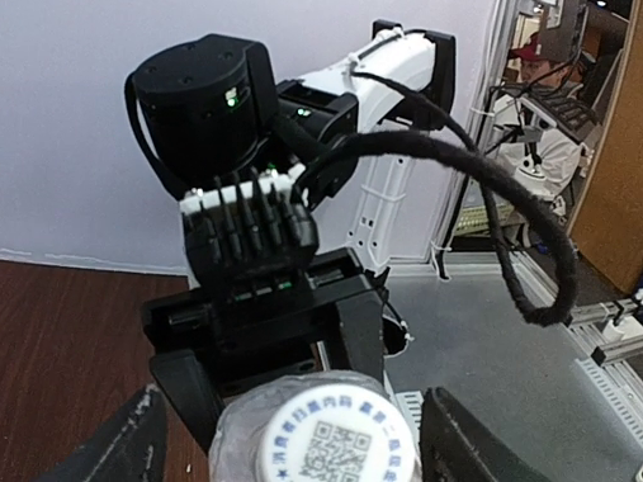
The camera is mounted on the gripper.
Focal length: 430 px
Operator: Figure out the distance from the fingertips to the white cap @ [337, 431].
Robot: 3.0 centimeters
